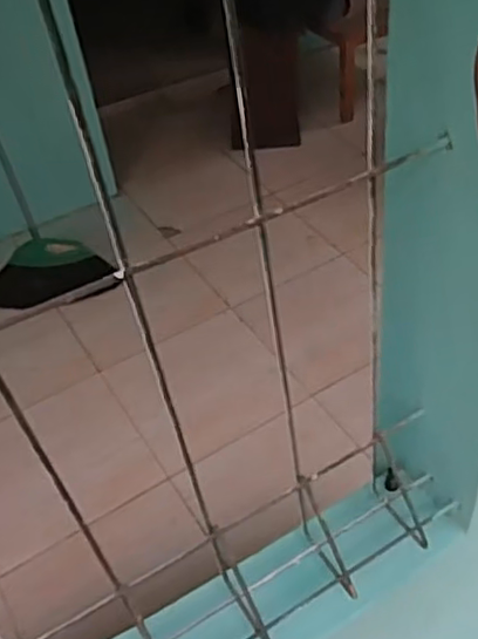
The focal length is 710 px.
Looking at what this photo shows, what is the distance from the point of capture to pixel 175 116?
8.259ft

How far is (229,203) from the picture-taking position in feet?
8.834

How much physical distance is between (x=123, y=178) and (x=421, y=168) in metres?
2.082

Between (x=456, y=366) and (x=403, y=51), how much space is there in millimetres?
322

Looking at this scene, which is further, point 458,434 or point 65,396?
point 65,396

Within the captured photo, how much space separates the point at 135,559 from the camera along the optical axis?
1.576m

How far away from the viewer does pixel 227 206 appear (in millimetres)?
2693

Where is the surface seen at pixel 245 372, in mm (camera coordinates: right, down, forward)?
(24, 147, 2022)

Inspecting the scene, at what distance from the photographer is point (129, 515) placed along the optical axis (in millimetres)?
1658

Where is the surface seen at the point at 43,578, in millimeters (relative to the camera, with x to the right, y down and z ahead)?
(-419, 565, 1622)

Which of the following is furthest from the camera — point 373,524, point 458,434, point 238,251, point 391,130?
point 238,251

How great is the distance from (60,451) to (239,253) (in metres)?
0.827

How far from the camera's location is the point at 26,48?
2.145 metres

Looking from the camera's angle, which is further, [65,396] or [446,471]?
[65,396]

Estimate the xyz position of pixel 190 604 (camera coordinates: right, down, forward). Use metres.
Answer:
(-0.049, 0.306, 0.780)

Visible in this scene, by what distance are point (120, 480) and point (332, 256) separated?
1016mm

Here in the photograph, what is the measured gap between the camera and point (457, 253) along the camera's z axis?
0.629m

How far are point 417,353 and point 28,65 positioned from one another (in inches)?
70.99

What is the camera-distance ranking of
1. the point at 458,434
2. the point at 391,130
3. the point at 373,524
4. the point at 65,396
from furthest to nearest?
the point at 65,396, the point at 373,524, the point at 458,434, the point at 391,130

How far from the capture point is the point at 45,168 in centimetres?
228.5

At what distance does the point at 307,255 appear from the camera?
7.705 ft

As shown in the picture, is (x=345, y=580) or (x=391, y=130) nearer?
(x=391, y=130)

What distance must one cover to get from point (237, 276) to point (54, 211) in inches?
24.55
